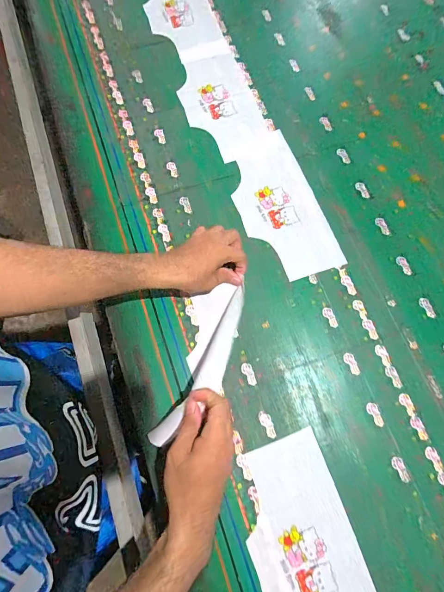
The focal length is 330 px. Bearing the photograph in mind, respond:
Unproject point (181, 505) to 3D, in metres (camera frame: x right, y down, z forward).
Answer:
(-0.041, 0.213, 0.340)

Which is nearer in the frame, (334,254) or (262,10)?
(334,254)

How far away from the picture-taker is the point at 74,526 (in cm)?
35.4

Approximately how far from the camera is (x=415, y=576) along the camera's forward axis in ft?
1.433

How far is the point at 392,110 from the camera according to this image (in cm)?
66.1

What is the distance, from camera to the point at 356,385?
0.500m

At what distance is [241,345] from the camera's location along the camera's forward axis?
51.0 centimetres

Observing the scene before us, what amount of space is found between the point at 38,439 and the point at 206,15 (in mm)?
869

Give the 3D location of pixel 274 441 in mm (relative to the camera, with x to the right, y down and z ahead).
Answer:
(74, 206, 471)

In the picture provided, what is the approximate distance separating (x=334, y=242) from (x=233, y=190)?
199mm

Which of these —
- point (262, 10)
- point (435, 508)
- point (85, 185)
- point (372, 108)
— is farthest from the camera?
point (262, 10)

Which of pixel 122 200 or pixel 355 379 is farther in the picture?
pixel 122 200

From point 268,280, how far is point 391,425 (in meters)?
0.279

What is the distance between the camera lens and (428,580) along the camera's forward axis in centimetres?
43.4

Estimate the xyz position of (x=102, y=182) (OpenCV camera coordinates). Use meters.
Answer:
(-0.204, -0.195, 0.571)

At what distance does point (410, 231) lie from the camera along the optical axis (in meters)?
0.571

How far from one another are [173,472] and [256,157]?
0.525 metres

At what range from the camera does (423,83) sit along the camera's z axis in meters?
0.691

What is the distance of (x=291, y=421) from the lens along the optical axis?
1.576ft

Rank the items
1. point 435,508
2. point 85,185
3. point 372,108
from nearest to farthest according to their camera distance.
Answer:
point 435,508
point 85,185
point 372,108

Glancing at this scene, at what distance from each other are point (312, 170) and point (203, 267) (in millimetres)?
309

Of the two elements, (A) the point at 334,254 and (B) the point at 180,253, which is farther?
(A) the point at 334,254

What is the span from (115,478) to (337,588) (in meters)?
0.321
